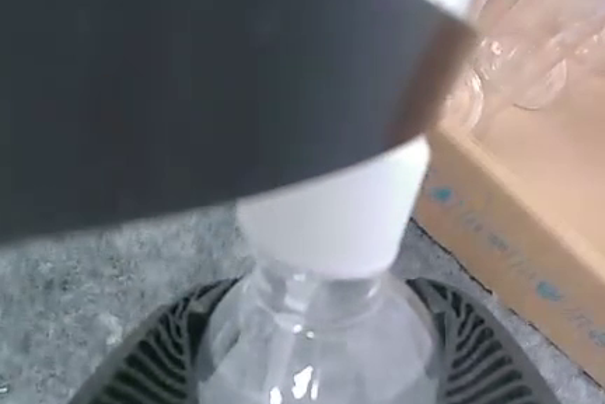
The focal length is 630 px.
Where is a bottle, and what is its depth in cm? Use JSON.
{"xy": [321, 347], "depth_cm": 10.8}
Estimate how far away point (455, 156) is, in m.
0.180
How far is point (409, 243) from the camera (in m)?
0.227
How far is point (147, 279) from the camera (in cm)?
19.3
